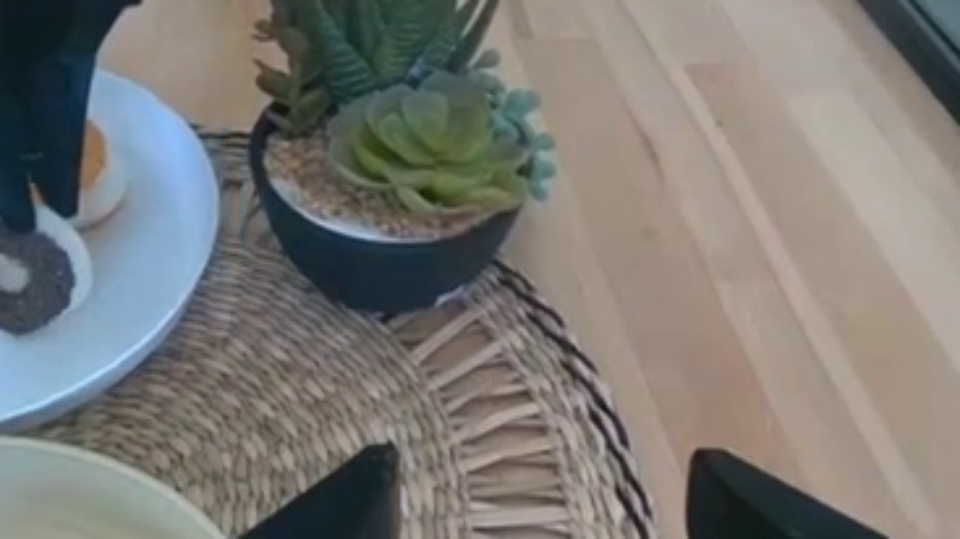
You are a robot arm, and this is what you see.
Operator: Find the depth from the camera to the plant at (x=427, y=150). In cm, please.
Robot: 28.6
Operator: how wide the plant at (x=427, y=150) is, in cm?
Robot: 6.7
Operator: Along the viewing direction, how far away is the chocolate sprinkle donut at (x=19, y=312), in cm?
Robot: 29.8
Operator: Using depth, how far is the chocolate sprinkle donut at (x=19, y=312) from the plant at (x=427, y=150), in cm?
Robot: 15.4
